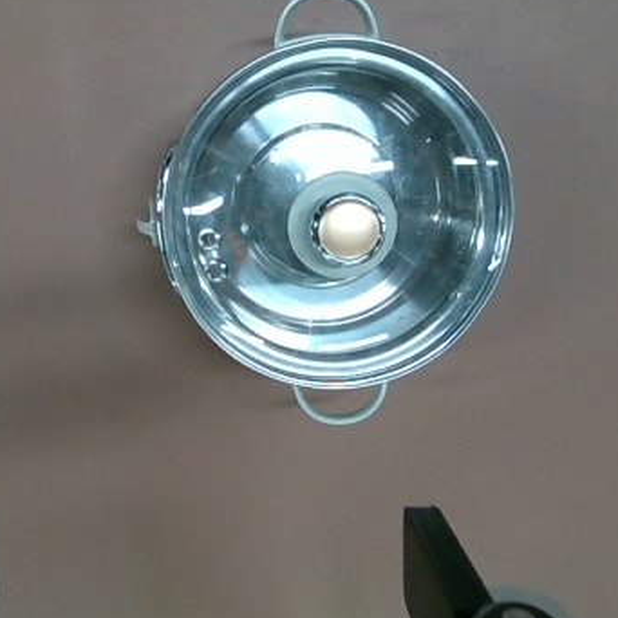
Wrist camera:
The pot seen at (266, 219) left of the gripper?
No
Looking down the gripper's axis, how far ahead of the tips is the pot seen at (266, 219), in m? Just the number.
0.381
